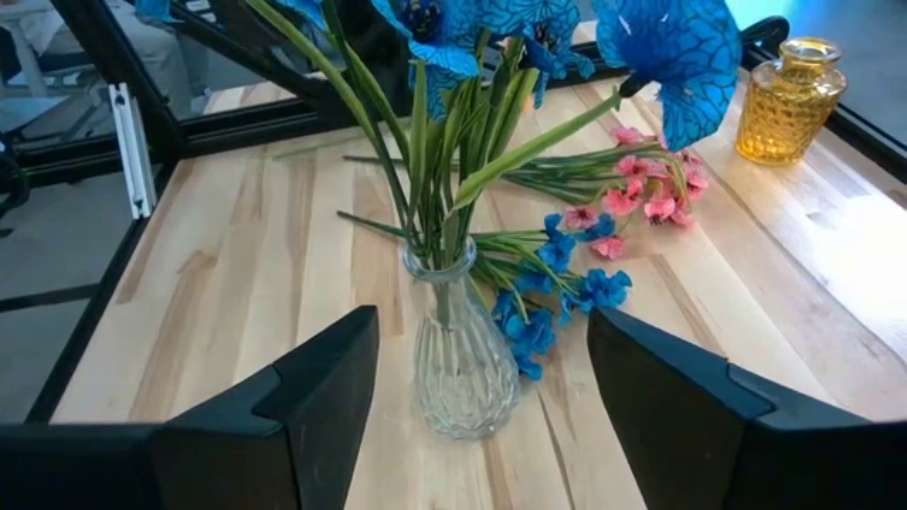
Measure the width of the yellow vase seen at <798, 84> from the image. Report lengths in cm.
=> roughly 7.2cm
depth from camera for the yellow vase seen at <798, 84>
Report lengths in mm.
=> Depth: 395mm.
